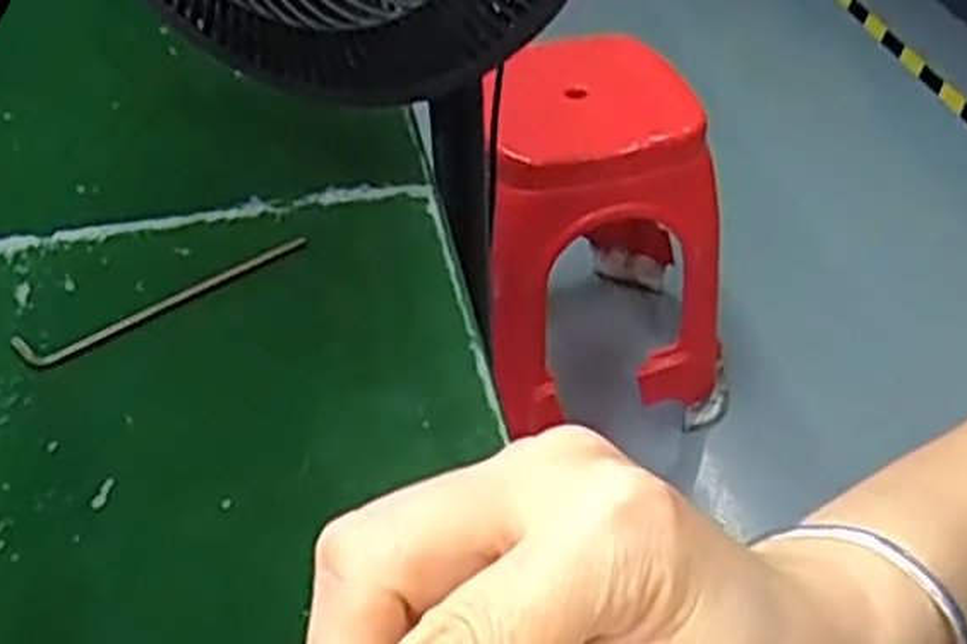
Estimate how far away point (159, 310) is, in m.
0.536
